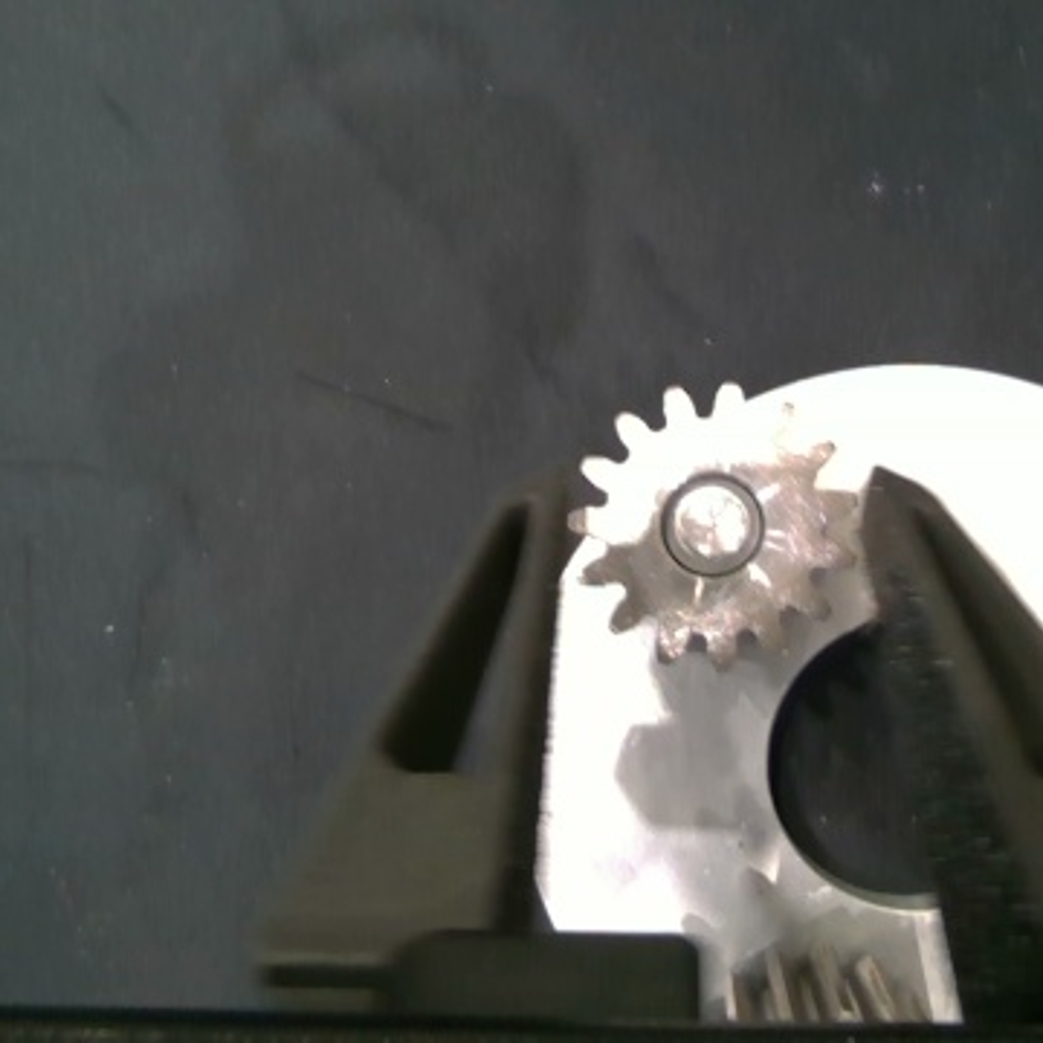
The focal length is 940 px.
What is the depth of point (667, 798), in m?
0.164
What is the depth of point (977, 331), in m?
0.172
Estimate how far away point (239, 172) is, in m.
0.178
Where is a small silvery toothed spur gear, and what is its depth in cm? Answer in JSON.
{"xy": [722, 525], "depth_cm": 12.3}
